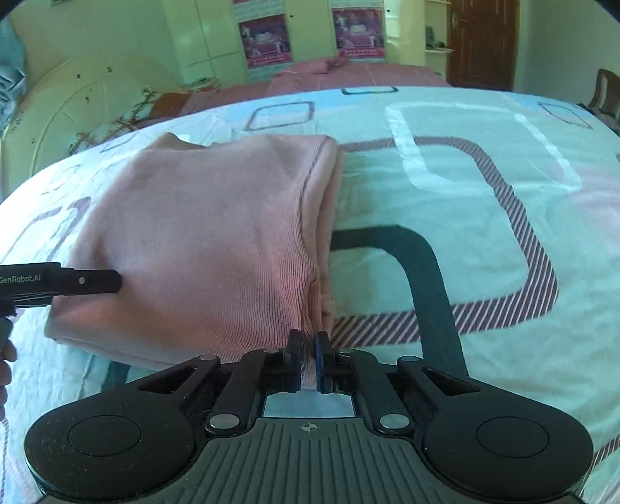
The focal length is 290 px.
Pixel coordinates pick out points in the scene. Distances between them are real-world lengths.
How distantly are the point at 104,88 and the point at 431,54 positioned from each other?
2610 millimetres

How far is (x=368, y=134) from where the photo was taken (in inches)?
13.46

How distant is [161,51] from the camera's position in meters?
1.646

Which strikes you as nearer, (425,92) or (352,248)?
(352,248)

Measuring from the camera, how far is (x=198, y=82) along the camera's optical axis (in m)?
2.036

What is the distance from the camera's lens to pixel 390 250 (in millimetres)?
220

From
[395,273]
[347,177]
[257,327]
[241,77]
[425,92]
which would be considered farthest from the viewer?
[241,77]

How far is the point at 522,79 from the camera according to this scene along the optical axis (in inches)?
77.37

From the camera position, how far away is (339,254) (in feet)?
0.741

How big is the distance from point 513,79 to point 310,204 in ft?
11.719

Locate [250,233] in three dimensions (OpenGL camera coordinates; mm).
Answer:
(-38, 23, -189)

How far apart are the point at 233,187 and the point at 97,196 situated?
326mm

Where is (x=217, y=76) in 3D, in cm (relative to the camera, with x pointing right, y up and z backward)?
(-80.5, 170.7, -207.6)

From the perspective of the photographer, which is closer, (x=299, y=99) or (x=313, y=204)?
(x=313, y=204)

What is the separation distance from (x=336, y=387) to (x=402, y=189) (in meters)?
0.223

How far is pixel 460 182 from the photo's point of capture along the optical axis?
258 millimetres

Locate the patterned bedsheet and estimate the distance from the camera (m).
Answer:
(484, 218), 0.223 m

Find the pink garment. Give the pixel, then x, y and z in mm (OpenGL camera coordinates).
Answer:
(201, 240), at (-73, 19, -188)

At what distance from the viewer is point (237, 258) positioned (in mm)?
180
